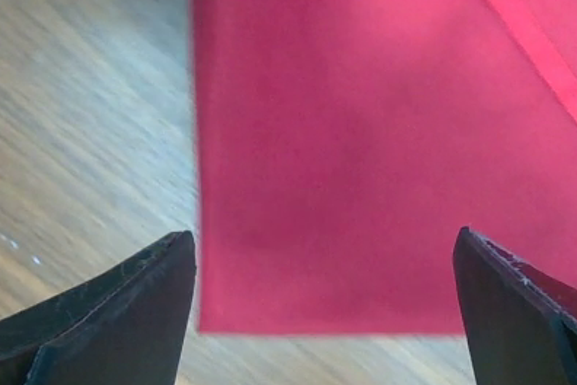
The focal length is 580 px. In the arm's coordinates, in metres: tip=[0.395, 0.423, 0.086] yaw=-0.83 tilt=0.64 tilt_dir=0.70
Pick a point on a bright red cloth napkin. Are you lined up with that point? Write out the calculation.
Bright red cloth napkin: pixel (501, 26)
Where the gripper would land if lowered straight down: (319, 182)
Gap right in the picture ≈ 0.063 m
Gap up in the picture ≈ 0.055 m
Picture right, in the arm's axes = (cos(yaw), sin(yaw)) = (cos(-0.83), sin(-0.83)) = (0.675, -0.738)
Picture up, in the arm's axes = (-sin(yaw), cos(yaw)) = (0.738, 0.675)
Move = gap right * picture right + gap up * picture up = 0.063 * (0.675, -0.738) + 0.055 * (0.738, 0.675) = (0.083, -0.009) m
New position = tip + move = (0.395, 0.423) + (0.083, -0.009) = (0.478, 0.414) m
Distance to move = sqrt(0.083^2 + (-0.009)^2) = 0.083 m
Lined up (within 0.02 m)? 0.083 >= 0.02, so no
